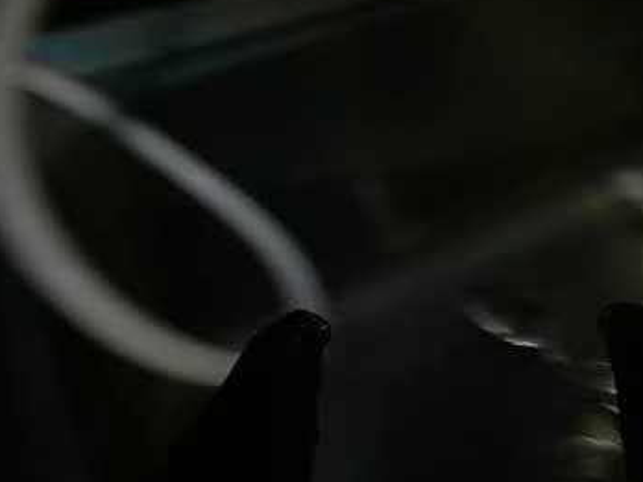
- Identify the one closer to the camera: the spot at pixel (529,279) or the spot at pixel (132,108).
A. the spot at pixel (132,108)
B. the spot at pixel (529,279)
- A
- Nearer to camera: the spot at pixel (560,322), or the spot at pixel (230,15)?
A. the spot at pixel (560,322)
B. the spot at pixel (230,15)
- B
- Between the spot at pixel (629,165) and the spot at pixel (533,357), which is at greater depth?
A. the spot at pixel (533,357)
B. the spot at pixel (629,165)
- B
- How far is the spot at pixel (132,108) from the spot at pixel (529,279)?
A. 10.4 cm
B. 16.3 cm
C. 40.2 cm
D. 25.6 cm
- D
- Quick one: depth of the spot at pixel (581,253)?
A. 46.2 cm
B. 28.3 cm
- A
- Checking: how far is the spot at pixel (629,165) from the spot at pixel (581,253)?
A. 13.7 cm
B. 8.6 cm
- B
